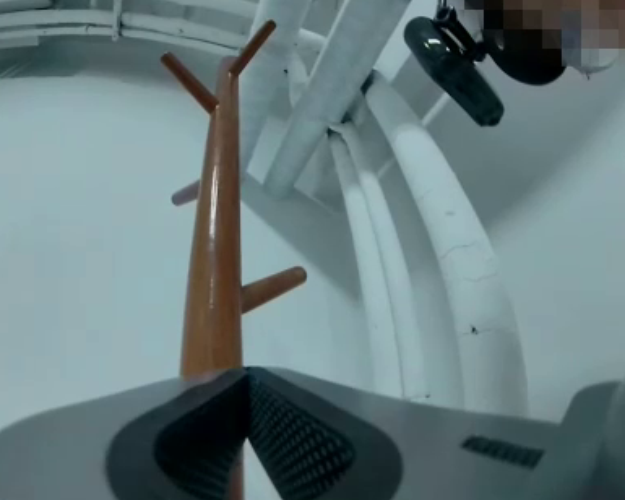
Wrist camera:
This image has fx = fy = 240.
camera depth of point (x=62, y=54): 80.0 cm.
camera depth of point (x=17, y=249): 36.6 cm.
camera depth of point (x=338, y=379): 71.2 cm.
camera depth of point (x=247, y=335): 63.9 cm.
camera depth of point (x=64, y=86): 70.5 cm.
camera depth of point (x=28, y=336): 31.1 cm.
